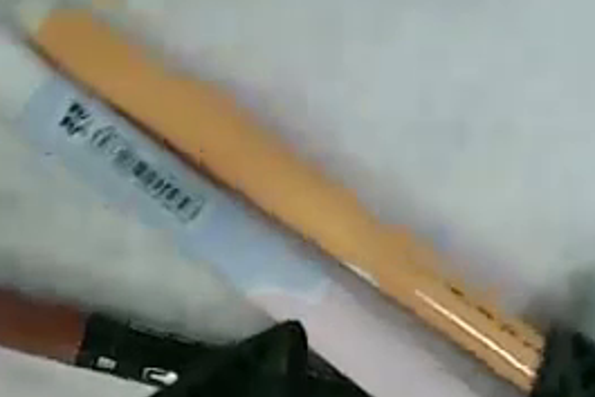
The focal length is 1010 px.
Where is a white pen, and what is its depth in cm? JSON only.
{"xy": [131, 167], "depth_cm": 18.0}
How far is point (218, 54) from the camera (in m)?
0.184
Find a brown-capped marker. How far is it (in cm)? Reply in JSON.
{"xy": [41, 326], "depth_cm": 18.0}
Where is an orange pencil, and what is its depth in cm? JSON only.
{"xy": [279, 191], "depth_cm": 18.4}
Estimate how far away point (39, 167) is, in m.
0.184
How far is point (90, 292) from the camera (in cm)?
18.9
